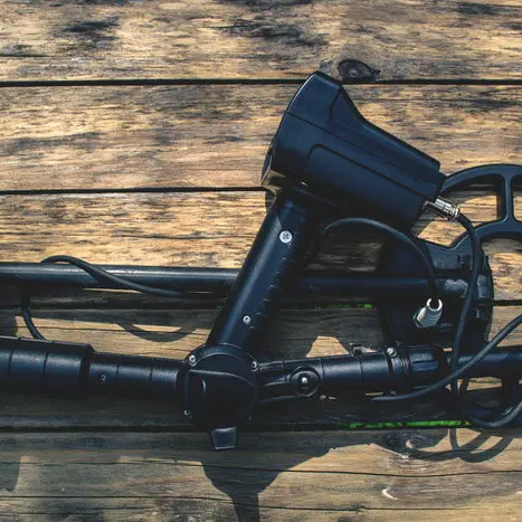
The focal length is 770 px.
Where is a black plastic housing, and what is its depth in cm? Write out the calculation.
Pixel: (348, 158)
Endpoints: (281, 122), (433, 200)
Size in the image = √((433 − 281)² + (200 − 122)²) = 171 px
True size ≈ 15.8 cm
Depth = focal length × true size ÷ size in the image = 770 × 15.8 ÷ 171 = 71.1 cm
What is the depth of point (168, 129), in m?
0.839
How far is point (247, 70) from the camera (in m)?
0.853
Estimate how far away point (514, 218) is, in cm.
81.9
